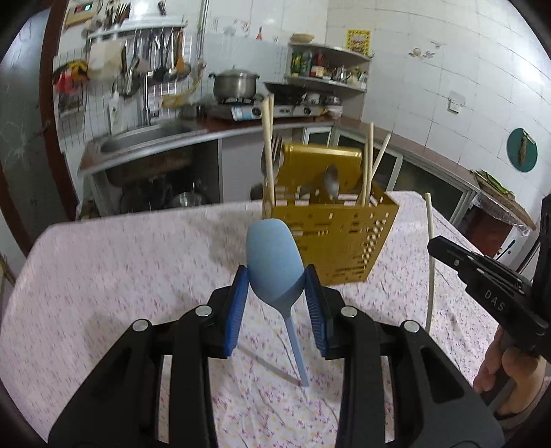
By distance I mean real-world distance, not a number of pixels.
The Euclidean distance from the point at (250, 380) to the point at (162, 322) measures 121 mm.
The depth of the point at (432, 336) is 201 mm.
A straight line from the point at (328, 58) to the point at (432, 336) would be 2031 mm long.
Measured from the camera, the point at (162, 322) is 203 mm away.
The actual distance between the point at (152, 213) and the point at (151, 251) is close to 109 mm.
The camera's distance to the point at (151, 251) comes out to 289 mm.
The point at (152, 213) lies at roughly 366 mm from the camera.
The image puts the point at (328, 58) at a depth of 1443 mm.
